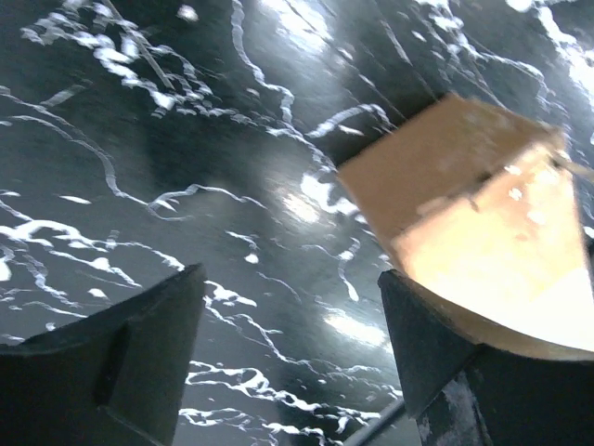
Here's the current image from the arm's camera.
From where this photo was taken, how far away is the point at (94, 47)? 0.147 m
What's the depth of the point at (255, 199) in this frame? 0.194 m
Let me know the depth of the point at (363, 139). 0.188 m
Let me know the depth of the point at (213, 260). 0.209 m
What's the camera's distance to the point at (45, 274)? 0.195 m
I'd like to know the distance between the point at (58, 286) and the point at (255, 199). 0.121 m
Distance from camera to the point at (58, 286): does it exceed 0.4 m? No
